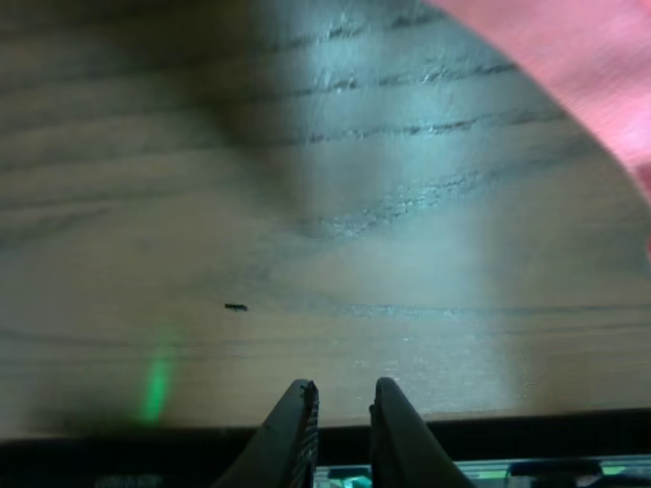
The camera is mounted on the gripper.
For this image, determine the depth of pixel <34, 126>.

77mm, roughly.

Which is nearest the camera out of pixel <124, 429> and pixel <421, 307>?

Pixel <421, 307> is the nearer one.

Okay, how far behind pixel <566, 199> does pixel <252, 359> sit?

Approximately 77mm.

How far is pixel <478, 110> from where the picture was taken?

Close to 72mm.

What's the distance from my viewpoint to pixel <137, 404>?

It's 218mm away.

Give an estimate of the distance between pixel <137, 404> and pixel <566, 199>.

They're about 211mm apart.

